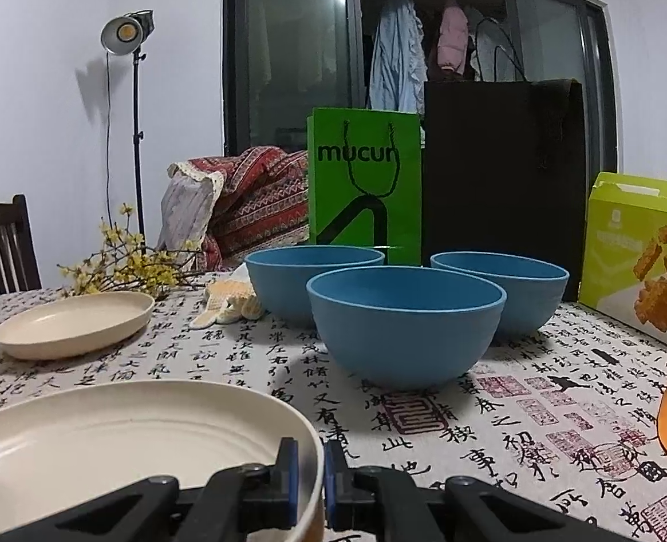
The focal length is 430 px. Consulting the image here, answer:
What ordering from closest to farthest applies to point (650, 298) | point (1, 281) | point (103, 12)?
point (650, 298), point (1, 281), point (103, 12)

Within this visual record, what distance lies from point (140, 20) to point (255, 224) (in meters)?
1.216

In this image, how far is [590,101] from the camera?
227.4cm

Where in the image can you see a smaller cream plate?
[73,325]

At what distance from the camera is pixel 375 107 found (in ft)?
8.981

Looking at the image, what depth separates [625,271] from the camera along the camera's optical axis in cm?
47.6

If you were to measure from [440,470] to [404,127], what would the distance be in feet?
1.852

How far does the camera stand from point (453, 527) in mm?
73

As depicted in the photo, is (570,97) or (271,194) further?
(271,194)

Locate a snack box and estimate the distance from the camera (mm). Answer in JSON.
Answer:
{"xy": [651, 255], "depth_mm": 429}

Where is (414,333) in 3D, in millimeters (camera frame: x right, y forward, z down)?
(50, 258, 37)

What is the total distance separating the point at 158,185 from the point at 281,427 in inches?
75.30

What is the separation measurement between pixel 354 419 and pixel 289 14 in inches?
91.49

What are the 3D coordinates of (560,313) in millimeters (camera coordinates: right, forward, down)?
(308, 517, 45)

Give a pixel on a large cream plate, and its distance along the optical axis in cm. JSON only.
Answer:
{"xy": [107, 450], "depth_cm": 18.6}

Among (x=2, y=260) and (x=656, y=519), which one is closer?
(x=656, y=519)

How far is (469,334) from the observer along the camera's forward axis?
26.4 cm

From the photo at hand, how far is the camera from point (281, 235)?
4.033 feet

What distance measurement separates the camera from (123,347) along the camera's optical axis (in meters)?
0.399

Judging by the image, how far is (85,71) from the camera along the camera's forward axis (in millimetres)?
1585
